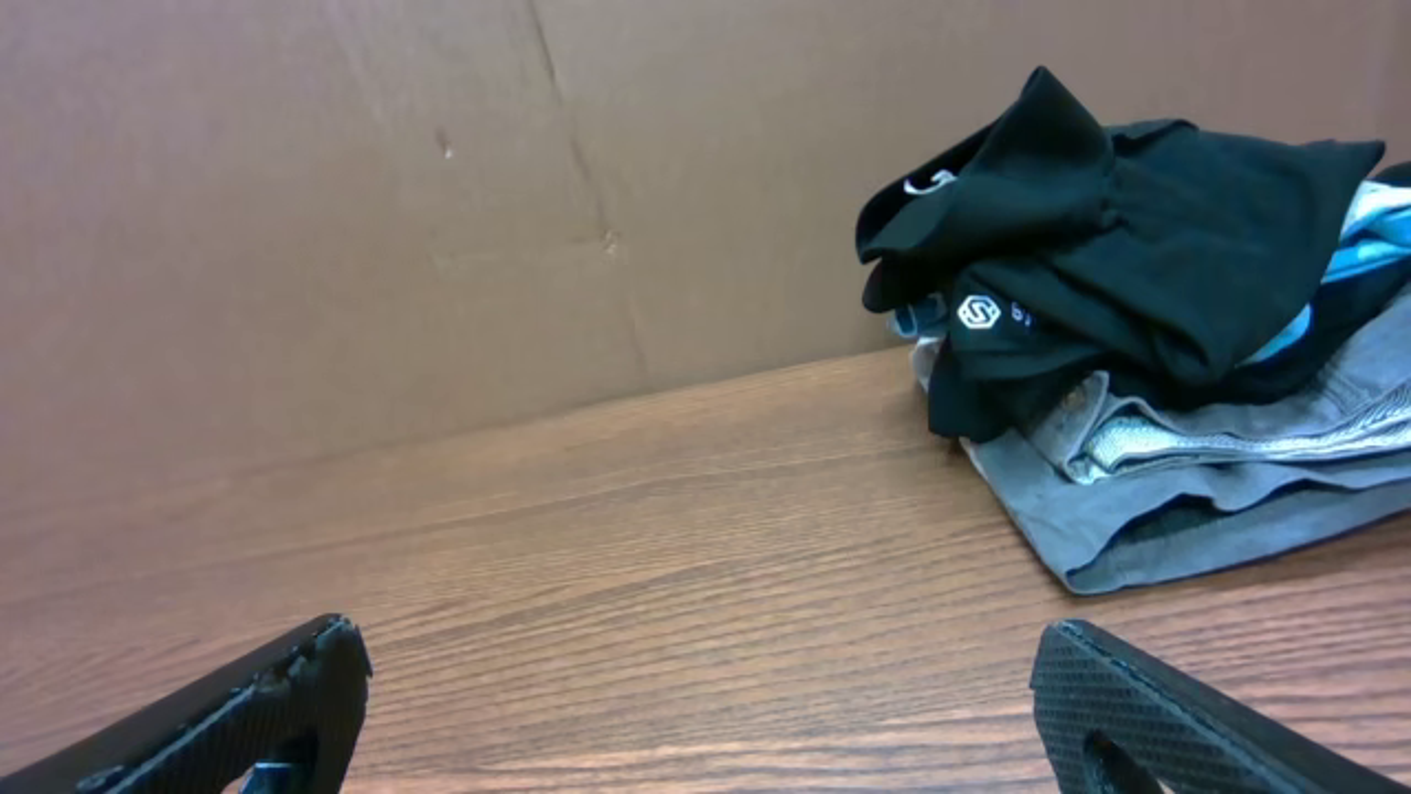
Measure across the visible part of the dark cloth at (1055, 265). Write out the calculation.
Real span ≈ 22.3 cm
Edge pixels: (858, 222), (1293, 317)
Span in the image = √((1293 − 858)² + (317 − 222)²) = 445 px
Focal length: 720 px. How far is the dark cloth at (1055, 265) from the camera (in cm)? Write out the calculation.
Depth = focal length × real span / span in the image = 720 × 22.3 / 445 = 36.1 cm
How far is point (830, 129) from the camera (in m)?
0.555
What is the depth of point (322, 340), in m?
0.644
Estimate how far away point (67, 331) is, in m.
0.645
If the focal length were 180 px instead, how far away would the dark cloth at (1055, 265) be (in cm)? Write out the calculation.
Depth = focal length × real span / span in the image = 180 × 22.3 / 445 = 9.0 cm
